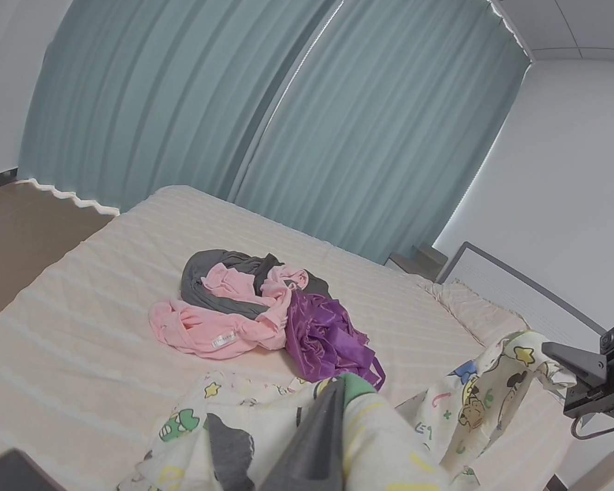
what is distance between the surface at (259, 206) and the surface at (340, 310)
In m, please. Approx. 1.15 meters
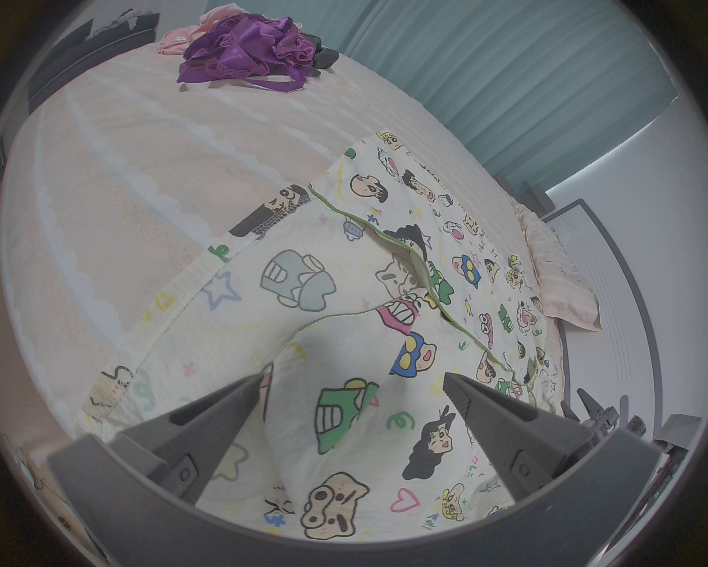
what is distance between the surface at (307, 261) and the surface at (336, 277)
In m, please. Approx. 0.02 meters
